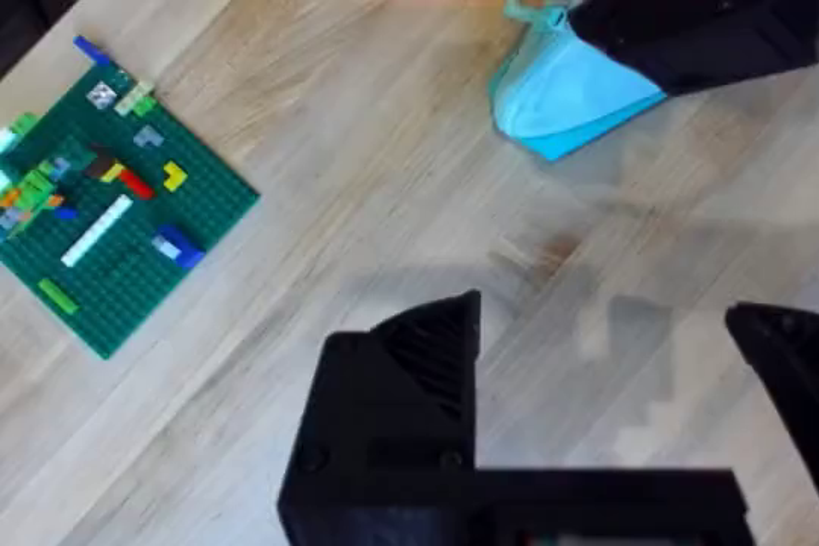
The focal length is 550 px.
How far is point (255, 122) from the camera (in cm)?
41.1
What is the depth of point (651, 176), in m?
0.405
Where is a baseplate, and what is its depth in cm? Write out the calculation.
Position in the image: (108, 228)
Edge pixels: (28, 285), (181, 124)
Span in pixels = √((181 - 28)² + (285 - 124)²) = 222 px
True span ≈ 15.9 cm
Depth = focal length × true span / span in pixels = 550 × 15.9 / 222 = 39.4 cm
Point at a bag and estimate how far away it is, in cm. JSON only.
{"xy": [569, 99], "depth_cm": 35.9}
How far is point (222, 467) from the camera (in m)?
0.385
